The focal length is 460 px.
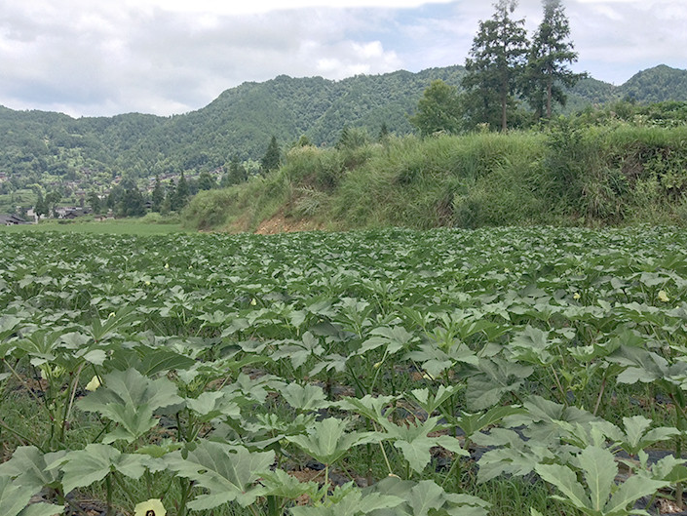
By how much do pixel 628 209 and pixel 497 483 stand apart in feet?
40.8

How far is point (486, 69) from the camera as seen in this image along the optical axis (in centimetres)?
3801

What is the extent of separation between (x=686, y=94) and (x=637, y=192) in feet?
208

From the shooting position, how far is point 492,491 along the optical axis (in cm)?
151

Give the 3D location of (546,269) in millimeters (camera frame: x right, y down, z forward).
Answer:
(1594, 92, 3583)

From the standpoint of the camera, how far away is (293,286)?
2950mm

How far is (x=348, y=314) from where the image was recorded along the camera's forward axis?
2.04m

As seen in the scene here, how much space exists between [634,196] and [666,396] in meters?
11.5

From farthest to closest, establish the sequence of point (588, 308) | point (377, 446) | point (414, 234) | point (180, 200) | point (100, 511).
point (180, 200), point (414, 234), point (588, 308), point (377, 446), point (100, 511)

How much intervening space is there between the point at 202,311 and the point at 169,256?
12.0ft

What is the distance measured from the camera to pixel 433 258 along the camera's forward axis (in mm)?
4921

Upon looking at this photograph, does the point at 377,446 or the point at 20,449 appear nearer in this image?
the point at 20,449

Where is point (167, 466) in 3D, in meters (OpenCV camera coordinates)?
(-0.38, 0.45, 0.99)

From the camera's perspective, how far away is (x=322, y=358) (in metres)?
2.25

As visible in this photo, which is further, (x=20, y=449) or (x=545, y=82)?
(x=545, y=82)

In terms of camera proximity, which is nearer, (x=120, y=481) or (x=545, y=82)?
(x=120, y=481)

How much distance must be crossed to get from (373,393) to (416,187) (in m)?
13.3

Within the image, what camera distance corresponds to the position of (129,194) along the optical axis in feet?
206

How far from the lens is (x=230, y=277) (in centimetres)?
372

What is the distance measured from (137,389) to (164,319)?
219cm

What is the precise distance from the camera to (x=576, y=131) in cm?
1254

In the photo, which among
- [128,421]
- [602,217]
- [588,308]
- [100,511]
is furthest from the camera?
[602,217]

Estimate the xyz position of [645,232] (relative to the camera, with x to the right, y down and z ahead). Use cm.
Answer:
(501, -42, 756)
